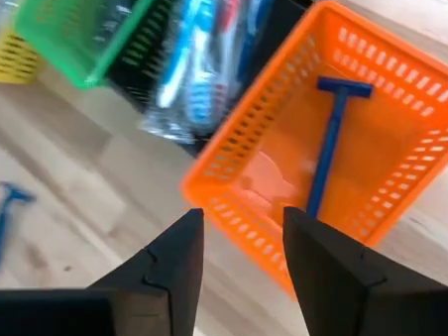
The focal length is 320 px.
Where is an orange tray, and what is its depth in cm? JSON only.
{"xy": [407, 128], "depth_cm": 22.1}
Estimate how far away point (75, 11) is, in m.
0.309
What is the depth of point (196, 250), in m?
0.084
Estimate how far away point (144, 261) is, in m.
0.068
